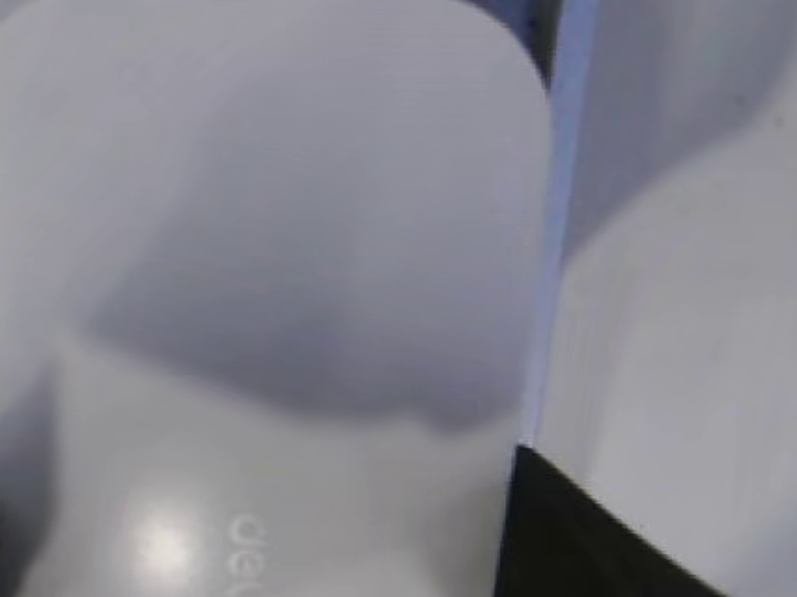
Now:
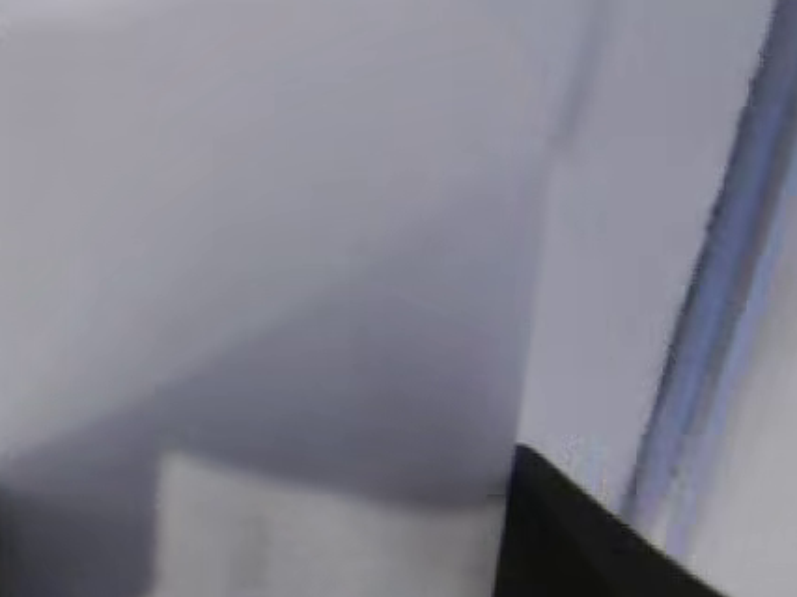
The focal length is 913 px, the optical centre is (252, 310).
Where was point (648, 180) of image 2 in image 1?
out of view
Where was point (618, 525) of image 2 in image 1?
on the gripper
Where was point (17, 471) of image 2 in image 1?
moved
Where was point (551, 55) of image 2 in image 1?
out of view
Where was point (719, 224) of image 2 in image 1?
out of view
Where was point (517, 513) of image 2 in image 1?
on the gripper
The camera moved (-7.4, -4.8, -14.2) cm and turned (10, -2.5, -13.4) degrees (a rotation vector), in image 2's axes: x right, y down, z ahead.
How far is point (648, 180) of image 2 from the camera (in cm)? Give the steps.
Same point in image 1: out of view, so can't triangulate
Estimated depth ~ 24.5 cm
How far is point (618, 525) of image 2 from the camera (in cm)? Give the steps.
Same point in image 1: it moves with the camera, so can't triangulate
Estimated depth ~ 9.5 cm
